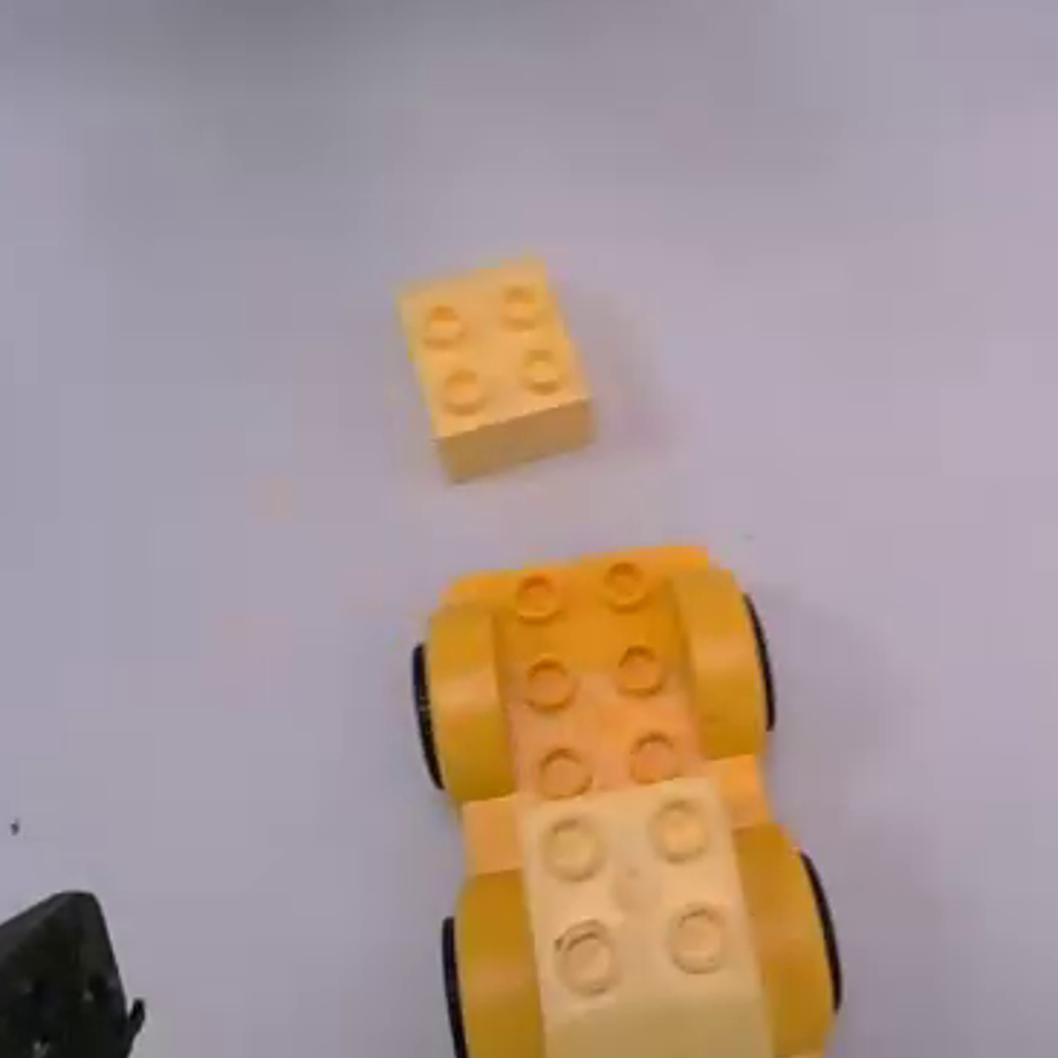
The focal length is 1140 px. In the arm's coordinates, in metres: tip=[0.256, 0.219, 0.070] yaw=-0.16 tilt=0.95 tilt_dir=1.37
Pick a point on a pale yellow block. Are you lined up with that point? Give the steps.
Pale yellow block: pixel (648, 961)
Spot straight below the gripper: (646, 1028)
Error right in the image ~ 0.000 m
Error up in the image ~ 0.008 m
Image right, in the arm's axes = (cos(yaw), sin(yaw)) = (cos(-0.16), sin(-0.16)) = (0.987, -0.159)
Image up, in the arm's axes = (-sin(yaw), cos(yaw)) = (0.159, 0.987)
Move = error right * image right + error up * image up = 0.000 * (0.987, -0.159) + 0.008 * (0.159, 0.987) = (0.001, 0.008) m
Target = tip + move = (0.256, 0.219) + (0.001, 0.008) = (0.257, 0.227) m
Length of the move = sqrt(0.001**2 + 0.008**2) = 0.008 m
Lined up (within 0.02 m)? 0.008 < 0.02, so yes
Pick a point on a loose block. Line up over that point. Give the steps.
Loose block: pixel (495, 368)
Spot straight below the gripper: (646, 1028)
Error right in the image ~ -0.031 m
Error up in the image ~ 0.122 m
Image right, in the arm's axes = (cos(yaw), sin(yaw)) = (cos(-0.16), sin(-0.16)) = (0.987, -0.159)
Image up, in the arm's axes = (-sin(yaw), cos(yaw)) = (0.159, 0.987)
Move = error right * image right + error up * image up = -0.031 * (0.987, -0.159) + 0.122 * (0.159, 0.987) = (-0.011, 0.125) m
Target = tip + move = (0.256, 0.219) + (-0.011, 0.125) = (0.245, 0.344) m
Length of the move = sqrt((-0.011)**2 + 0.125**2) = 0.125 m
Lined up to begin with (within 0.02 m)? 0.125 >= 0.02, so no
